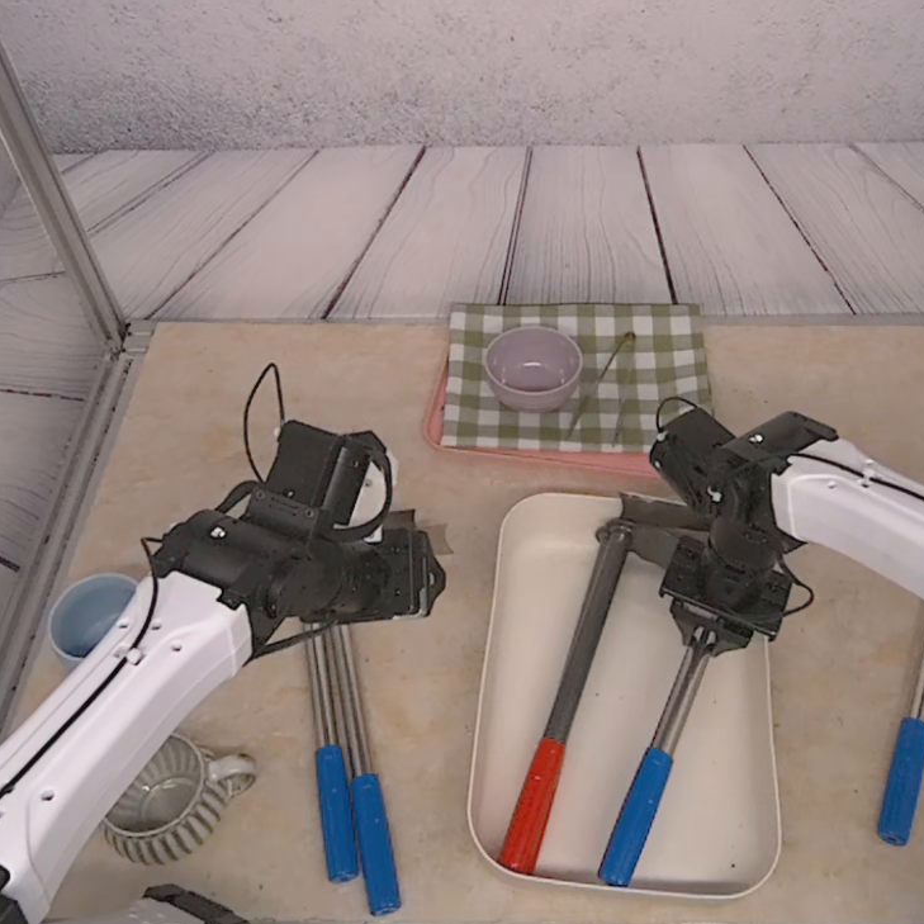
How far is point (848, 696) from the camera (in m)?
0.91
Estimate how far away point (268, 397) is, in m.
1.16
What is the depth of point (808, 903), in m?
0.80
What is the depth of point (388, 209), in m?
1.15
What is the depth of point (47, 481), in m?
1.13
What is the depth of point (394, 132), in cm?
106.9
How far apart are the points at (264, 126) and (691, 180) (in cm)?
49.0
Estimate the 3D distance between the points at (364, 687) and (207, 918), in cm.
28.2
